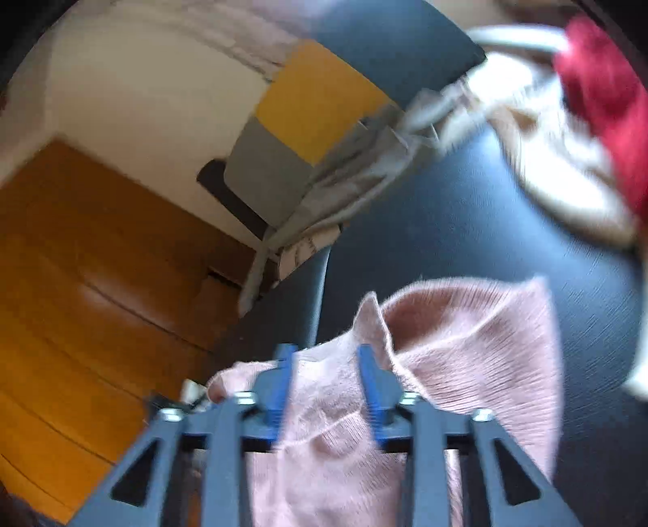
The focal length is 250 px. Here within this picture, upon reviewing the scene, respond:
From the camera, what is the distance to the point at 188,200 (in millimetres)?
1351

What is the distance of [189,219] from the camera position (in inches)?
55.46

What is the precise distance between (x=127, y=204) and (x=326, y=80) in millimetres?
1367

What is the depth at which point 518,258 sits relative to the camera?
5.55 inches

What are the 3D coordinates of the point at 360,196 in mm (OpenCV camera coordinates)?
(98, -223, 607)

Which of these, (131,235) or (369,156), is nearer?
(369,156)

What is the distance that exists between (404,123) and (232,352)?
31.01 inches

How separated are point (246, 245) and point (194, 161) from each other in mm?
664

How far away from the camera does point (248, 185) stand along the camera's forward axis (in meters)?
0.988

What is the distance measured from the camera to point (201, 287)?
4.203 feet

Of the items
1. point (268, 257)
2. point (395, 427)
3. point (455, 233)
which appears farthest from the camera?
point (268, 257)

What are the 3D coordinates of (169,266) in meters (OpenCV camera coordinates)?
(-0.870, -0.094, 1.218)

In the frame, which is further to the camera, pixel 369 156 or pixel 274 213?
pixel 274 213

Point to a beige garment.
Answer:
(559, 170)

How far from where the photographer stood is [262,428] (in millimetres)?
68

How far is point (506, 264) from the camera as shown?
149mm

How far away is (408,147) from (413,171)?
0.067 m

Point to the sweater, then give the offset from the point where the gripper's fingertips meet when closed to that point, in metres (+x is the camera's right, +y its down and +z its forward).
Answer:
(486, 345), offset (0.088, -0.003, -0.019)

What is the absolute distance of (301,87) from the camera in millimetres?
638
